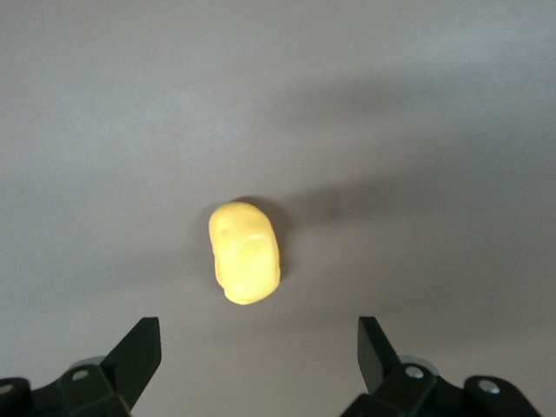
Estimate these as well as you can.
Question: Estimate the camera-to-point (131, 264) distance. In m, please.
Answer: about 0.315 m

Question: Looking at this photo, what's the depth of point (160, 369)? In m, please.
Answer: about 0.346 m

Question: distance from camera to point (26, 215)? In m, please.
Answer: about 0.303 m

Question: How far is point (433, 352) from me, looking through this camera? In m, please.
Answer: about 0.336 m

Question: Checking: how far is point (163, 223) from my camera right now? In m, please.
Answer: about 0.304 m

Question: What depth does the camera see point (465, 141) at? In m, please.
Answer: about 0.281 m

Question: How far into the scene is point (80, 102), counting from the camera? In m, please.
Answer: about 0.277 m

